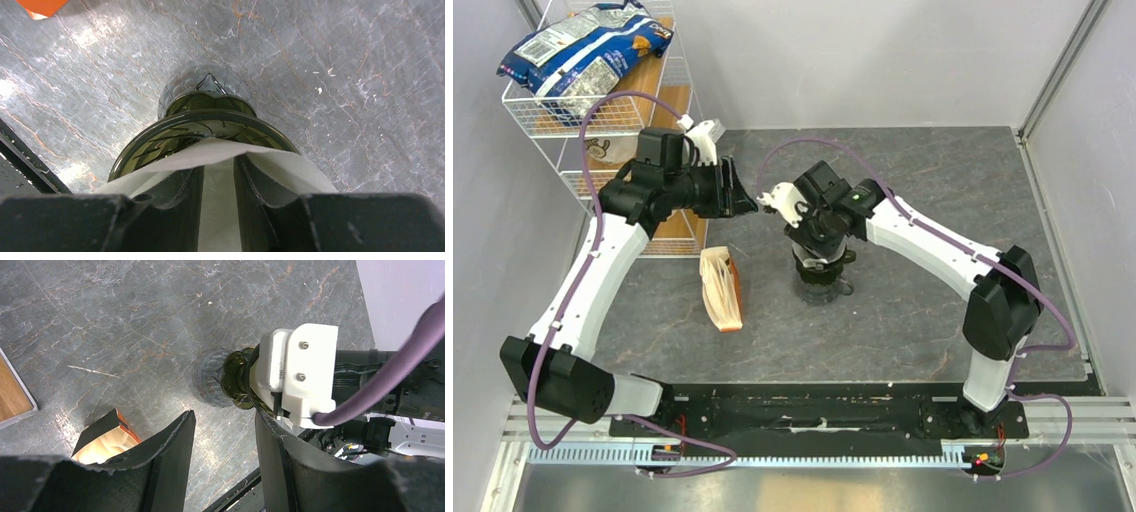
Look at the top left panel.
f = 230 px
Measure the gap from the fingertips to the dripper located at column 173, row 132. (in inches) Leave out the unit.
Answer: 2.0
